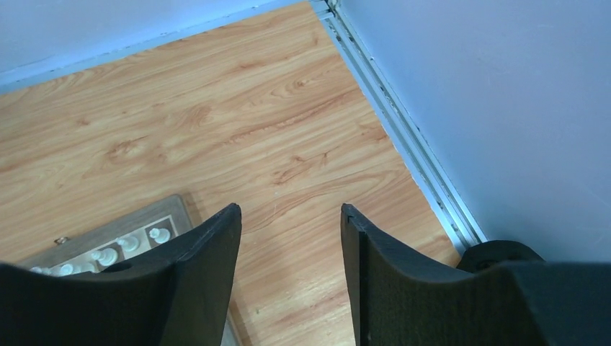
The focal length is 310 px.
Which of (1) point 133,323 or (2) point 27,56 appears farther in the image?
(2) point 27,56

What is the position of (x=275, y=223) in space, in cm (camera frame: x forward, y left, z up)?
(41.0, 3.5, -6.9)

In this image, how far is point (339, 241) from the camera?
1.336 feet

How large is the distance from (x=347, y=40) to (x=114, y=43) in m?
0.377

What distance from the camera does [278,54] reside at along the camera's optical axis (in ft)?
1.632

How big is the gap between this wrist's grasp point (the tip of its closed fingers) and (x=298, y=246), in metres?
0.265

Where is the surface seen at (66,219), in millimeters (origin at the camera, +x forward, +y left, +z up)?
(394, 303, -62)

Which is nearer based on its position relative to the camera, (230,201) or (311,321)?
(311,321)

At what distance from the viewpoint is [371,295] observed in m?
0.082

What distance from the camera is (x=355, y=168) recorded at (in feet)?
1.451

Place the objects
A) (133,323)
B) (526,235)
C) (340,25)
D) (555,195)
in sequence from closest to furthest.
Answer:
(133,323) < (555,195) < (526,235) < (340,25)

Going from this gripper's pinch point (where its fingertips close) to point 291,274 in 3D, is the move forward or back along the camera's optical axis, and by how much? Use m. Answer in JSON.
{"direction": "forward", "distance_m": 0.241}

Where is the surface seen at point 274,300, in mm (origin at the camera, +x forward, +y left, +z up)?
(379, 34, -159)

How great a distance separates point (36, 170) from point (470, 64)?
0.576 m

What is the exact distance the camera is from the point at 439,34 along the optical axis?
15.52 inches

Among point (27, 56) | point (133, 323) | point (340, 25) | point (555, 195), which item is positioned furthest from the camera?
point (340, 25)

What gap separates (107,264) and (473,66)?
48.5 centimetres

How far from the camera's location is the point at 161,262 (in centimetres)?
7.8

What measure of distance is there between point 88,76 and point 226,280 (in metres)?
0.491

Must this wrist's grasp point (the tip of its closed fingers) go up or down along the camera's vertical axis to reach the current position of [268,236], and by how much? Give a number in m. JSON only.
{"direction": "down", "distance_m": 0.065}

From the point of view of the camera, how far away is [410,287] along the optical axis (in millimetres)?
53

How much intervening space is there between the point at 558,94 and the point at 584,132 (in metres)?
0.043

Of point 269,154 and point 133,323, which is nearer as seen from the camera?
point 133,323

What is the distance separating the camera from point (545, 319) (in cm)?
3.0

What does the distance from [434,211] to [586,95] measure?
0.218 m

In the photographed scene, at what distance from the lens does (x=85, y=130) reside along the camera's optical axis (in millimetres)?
435

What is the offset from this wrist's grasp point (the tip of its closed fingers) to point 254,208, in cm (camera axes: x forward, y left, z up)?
(26.6, 5.8, -3.1)
